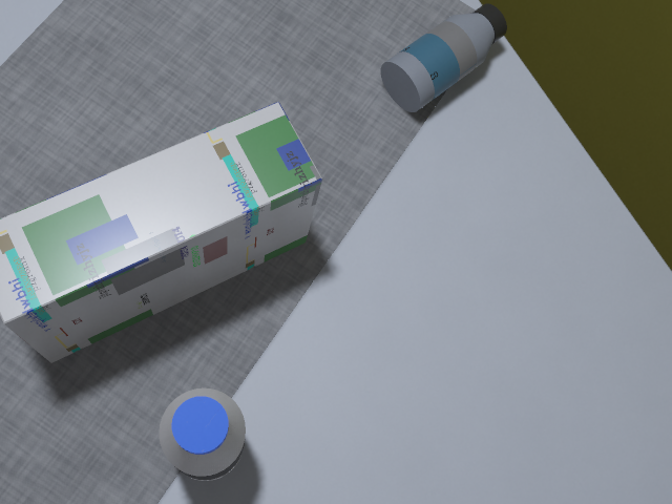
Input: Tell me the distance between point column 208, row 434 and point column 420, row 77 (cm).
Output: 31.6 centimetres
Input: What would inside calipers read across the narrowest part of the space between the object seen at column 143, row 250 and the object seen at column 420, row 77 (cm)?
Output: 12.1 centimetres
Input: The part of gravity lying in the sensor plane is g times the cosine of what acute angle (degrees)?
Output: 71 deg
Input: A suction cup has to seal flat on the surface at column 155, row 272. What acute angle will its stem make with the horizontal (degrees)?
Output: 0 deg
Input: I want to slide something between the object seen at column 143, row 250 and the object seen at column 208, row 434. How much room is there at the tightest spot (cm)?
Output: 7.2 centimetres
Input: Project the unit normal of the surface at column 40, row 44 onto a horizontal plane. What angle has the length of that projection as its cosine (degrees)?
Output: 90 deg
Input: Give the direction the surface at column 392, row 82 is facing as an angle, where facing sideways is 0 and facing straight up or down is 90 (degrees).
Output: 0 deg
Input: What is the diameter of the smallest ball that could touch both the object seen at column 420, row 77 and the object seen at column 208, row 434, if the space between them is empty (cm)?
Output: 26.7 centimetres
